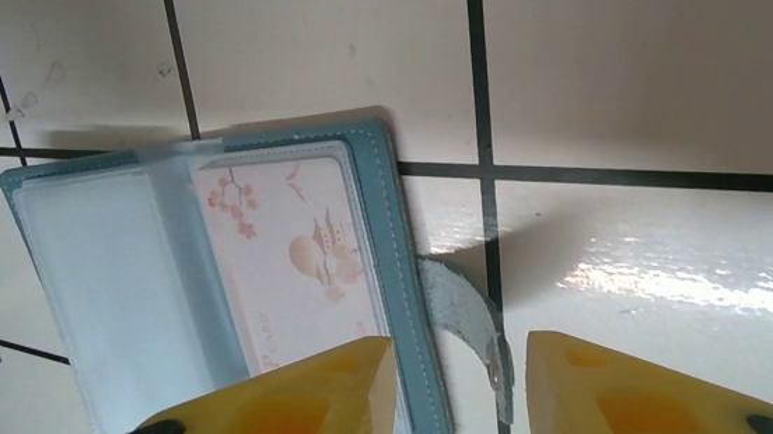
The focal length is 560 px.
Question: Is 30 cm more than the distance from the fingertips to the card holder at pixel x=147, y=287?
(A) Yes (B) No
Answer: A

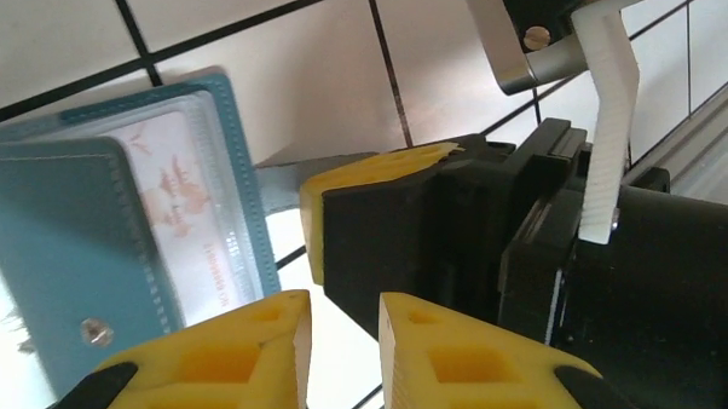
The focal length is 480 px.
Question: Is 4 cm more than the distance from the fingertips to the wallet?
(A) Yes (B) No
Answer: B

